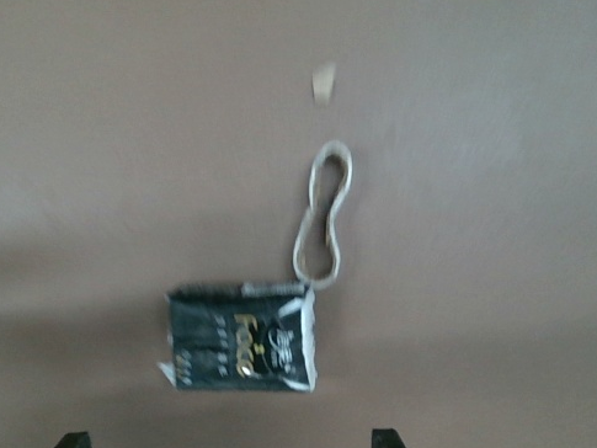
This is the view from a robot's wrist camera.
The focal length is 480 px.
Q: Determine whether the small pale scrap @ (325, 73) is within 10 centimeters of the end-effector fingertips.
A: No
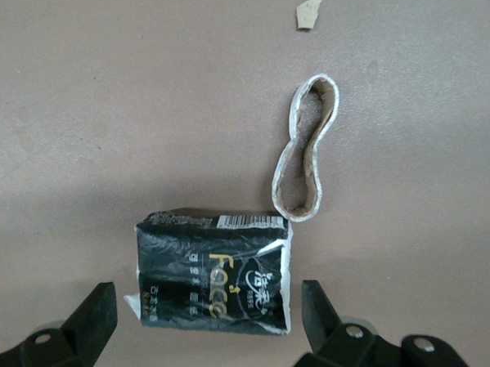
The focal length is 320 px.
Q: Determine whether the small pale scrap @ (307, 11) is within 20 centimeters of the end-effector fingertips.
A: Yes
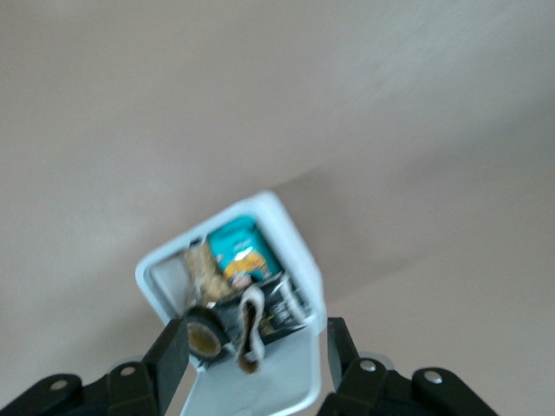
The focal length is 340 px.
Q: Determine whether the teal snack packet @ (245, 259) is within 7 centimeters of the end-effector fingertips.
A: No
